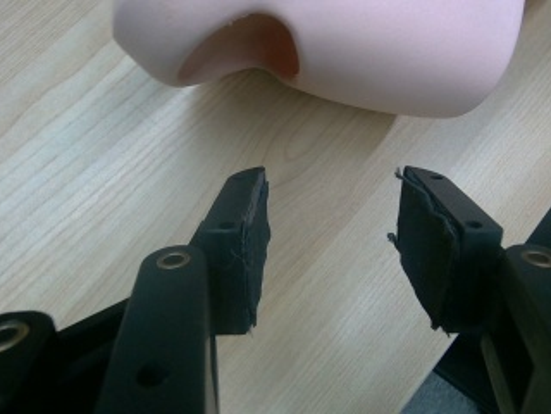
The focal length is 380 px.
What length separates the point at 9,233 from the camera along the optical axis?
19.1cm

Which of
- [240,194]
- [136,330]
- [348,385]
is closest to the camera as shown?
[136,330]

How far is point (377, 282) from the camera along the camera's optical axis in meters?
0.191

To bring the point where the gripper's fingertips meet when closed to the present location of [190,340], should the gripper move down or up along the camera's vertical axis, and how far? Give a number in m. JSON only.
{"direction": "down", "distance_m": 0.025}

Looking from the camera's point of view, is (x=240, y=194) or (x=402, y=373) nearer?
(x=240, y=194)

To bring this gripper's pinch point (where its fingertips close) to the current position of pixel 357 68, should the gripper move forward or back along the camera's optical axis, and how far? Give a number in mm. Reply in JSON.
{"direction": "forward", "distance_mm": 25}

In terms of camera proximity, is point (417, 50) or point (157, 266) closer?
point (157, 266)

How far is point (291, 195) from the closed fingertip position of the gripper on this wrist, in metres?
0.088

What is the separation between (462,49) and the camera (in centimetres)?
12.9

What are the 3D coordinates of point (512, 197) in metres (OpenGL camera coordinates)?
(0.132, 0.005, -0.196)

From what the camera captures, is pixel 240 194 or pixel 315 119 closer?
pixel 240 194

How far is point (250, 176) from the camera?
109mm

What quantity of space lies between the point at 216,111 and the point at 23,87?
0.096m

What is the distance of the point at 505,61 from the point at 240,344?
169mm

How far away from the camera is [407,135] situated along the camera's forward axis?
0.655ft

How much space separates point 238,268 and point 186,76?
0.298 ft

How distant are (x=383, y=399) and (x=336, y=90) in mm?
151

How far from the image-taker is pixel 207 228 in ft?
0.266

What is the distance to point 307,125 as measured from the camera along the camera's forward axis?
0.199 meters

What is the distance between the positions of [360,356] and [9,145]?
0.204m

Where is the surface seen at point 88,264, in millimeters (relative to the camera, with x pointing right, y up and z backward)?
(-90, -28, -190)

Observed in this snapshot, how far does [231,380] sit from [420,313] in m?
0.102

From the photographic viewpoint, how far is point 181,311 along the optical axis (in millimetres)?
63

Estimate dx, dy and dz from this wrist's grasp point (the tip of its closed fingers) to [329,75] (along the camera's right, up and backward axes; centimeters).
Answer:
(0.5, 4.4, -2.9)

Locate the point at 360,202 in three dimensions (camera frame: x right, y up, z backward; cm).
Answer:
(4.5, 0.2, -19.5)

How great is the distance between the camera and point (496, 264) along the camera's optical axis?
73 millimetres

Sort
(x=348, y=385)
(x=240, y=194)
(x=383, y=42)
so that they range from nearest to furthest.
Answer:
(x=240, y=194), (x=383, y=42), (x=348, y=385)
